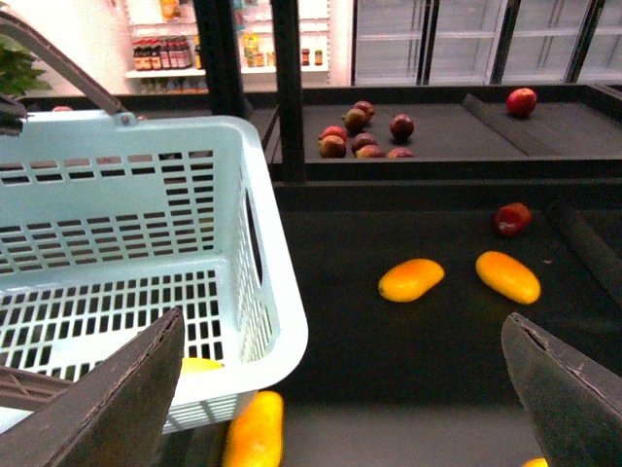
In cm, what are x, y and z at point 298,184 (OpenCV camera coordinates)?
(-2.2, -9.4, 67.8)

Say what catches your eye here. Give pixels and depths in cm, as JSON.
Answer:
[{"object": "basket", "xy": [261, 292], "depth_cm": 29.4}, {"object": "red apple", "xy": [512, 217], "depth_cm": 77.7}]

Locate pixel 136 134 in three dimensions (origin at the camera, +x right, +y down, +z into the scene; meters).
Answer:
(-0.172, -0.102, 0.379)

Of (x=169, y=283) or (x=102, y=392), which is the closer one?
(x=102, y=392)

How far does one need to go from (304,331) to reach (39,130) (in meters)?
0.317

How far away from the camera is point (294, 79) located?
53.7 cm

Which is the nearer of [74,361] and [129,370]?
[129,370]

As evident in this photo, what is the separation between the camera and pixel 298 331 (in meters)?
0.231

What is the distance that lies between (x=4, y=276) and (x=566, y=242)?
0.952 m

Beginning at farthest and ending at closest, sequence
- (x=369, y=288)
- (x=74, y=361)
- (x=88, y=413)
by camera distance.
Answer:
1. (x=369, y=288)
2. (x=74, y=361)
3. (x=88, y=413)

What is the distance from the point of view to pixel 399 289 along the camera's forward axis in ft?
2.080

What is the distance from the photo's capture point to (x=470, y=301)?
660 mm

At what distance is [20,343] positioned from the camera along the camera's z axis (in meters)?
0.411

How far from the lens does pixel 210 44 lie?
17.00 inches

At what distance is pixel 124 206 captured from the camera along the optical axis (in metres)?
0.423

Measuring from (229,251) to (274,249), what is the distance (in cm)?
22.4

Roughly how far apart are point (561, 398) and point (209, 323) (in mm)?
395

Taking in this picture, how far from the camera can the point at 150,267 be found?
482 mm
